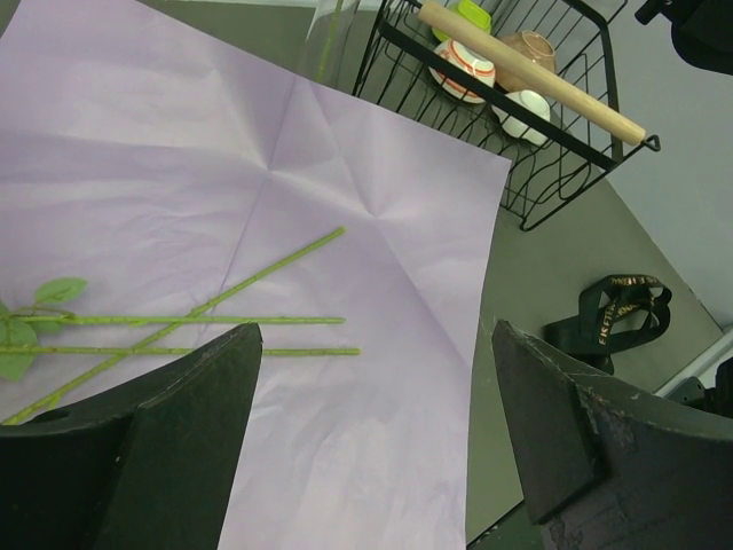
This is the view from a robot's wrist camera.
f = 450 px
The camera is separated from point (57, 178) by 0.400 metres.
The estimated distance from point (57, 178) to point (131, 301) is 0.139 metres.
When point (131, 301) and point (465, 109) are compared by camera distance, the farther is point (465, 109).
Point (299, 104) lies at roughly 0.466 metres from the camera.
